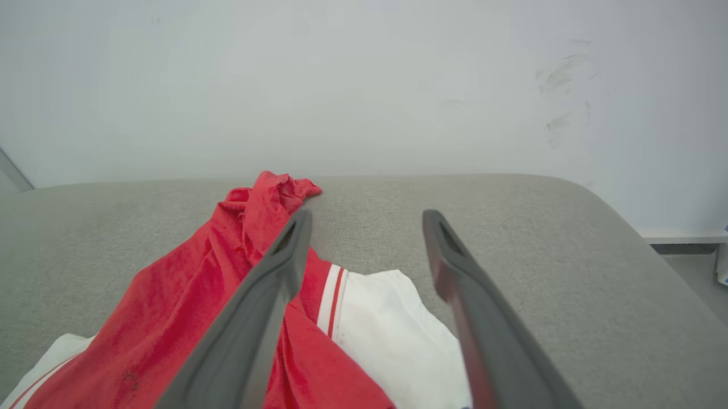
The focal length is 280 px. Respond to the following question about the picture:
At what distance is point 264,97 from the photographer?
56.9cm

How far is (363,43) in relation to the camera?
1.626 feet

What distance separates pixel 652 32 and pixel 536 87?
0.644 ft

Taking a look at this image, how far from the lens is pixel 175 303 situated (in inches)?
9.61

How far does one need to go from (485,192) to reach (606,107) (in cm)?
35.4

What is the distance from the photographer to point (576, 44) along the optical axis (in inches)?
18.07

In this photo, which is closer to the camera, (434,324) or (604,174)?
(434,324)

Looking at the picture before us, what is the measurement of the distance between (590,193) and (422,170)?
1.005ft

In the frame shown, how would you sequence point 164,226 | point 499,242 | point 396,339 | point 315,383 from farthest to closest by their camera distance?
point 164,226
point 499,242
point 396,339
point 315,383

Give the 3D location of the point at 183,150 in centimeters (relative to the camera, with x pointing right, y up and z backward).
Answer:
(-42.7, 12.1, -66.2)

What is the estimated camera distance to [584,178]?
59.3 centimetres

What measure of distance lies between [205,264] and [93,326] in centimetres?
11.8

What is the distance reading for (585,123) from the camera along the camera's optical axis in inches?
20.81

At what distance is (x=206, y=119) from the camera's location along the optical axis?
0.608m

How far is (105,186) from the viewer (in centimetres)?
50.4

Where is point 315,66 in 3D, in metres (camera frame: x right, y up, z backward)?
(-0.086, 0.255, -0.525)

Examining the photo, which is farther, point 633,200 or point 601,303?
point 633,200

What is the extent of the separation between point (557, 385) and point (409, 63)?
0.539 m

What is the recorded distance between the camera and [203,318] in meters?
0.224

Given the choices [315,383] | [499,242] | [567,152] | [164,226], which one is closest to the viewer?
[315,383]

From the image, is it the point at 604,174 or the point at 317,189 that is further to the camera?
the point at 604,174

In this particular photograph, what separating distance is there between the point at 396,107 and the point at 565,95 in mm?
314

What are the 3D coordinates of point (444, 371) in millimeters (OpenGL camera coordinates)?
(58, -120, -191)
